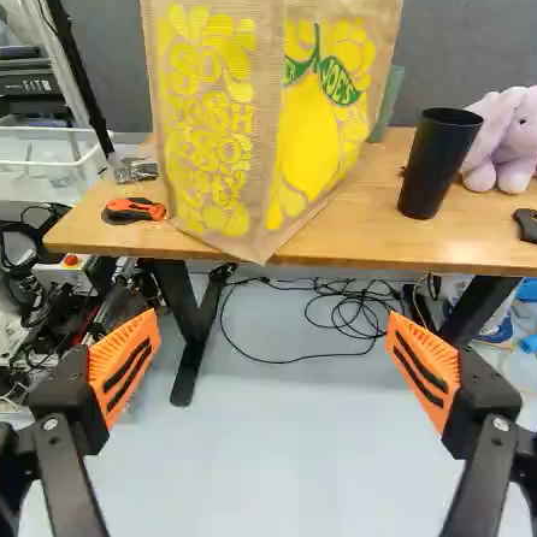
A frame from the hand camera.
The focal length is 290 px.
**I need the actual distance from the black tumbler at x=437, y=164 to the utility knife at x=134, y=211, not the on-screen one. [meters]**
Best guess: 0.489 meters.

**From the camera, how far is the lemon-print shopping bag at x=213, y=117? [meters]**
That's 0.333 meters.

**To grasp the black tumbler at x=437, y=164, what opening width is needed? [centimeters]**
8.0 centimeters

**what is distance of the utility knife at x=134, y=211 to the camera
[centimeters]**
That's 47.1 centimeters.

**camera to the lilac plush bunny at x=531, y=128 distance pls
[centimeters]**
It's about 50.1 centimeters away.

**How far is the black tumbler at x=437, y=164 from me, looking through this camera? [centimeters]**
44.6 centimeters or so.

